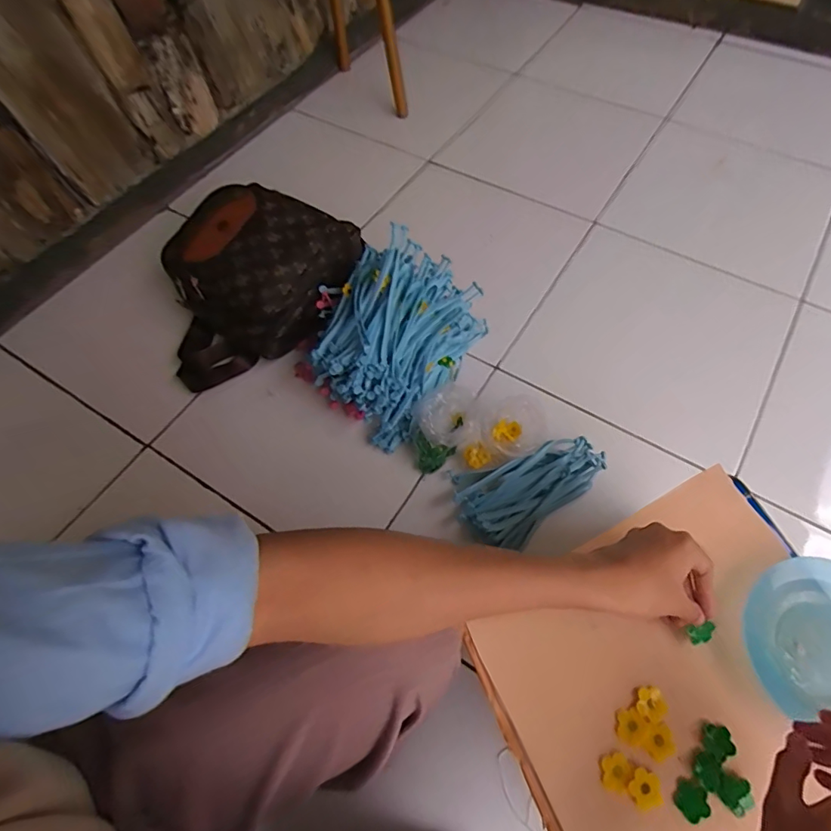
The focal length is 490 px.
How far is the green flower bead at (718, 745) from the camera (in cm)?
36.6
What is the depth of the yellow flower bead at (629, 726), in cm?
37.2
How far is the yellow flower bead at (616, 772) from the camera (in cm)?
35.9
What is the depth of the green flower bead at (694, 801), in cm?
35.0
